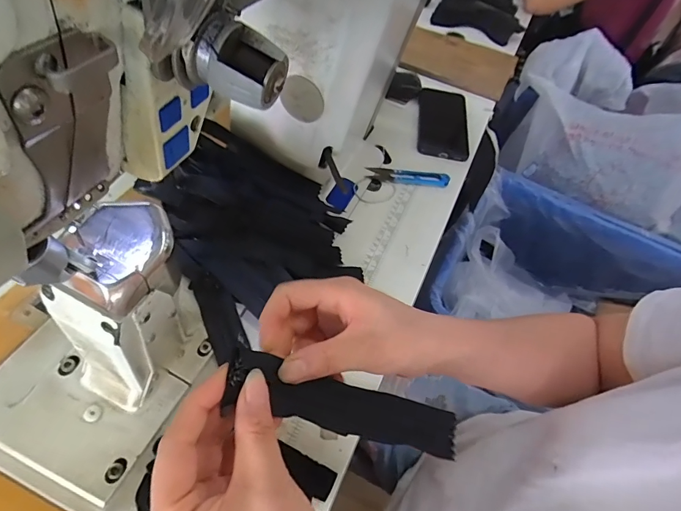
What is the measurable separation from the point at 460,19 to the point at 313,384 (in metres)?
1.03

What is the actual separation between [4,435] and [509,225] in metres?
0.94

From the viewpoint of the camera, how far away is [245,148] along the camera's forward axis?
0.45 metres

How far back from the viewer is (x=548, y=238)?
3.026 ft

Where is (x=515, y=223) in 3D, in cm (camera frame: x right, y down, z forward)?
(41.2, -7.6, 94.2)

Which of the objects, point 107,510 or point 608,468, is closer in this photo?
point 608,468

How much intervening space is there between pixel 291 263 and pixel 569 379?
0.29 m

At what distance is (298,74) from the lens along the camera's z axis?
0.37m

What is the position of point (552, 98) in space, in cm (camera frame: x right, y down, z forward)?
(56.1, -41.5, 105.6)

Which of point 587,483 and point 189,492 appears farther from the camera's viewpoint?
point 587,483

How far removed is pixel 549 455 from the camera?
285 millimetres

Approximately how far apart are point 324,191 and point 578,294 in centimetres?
79.6

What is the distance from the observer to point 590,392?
37.2 centimetres

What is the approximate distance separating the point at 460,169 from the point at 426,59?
32.1 cm

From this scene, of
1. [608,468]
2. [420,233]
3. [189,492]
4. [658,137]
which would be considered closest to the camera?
[189,492]

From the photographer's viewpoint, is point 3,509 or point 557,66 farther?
point 557,66

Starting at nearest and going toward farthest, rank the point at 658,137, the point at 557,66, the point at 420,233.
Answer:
the point at 420,233 < the point at 658,137 < the point at 557,66

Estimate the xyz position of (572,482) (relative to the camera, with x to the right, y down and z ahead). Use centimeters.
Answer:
(14.9, 14.6, 25.6)

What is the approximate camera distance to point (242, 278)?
405mm

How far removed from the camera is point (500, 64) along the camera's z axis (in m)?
0.86

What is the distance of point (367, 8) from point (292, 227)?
8.66 inches

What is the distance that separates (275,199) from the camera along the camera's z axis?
42.3 centimetres

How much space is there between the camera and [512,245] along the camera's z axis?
94.3cm
